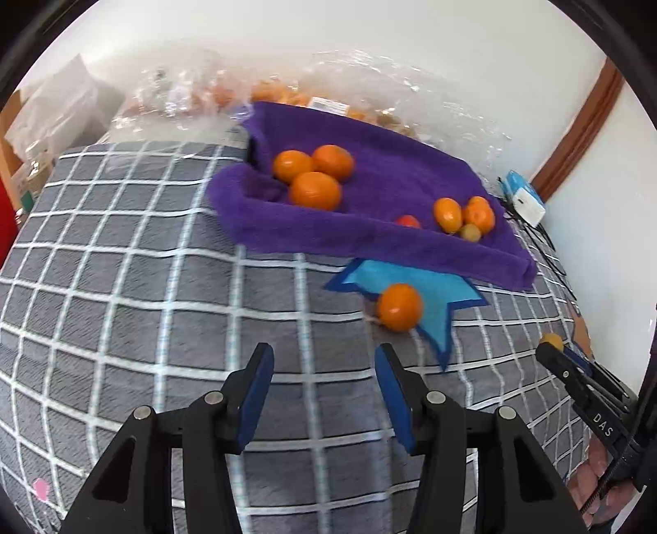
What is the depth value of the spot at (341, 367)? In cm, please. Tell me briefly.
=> Depth: 14.4 cm.
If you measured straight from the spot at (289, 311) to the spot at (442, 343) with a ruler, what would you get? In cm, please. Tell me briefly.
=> roughly 11.8 cm
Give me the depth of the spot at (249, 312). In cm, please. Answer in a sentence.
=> The depth is 14.6 cm.
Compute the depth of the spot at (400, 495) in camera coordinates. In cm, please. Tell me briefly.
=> 10.6 cm, roughly.
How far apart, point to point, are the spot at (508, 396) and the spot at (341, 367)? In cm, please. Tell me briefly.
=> Approximately 16.5 cm.
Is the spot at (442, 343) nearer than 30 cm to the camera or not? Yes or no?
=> yes
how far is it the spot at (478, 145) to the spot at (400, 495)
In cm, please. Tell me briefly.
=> ~54.0 cm
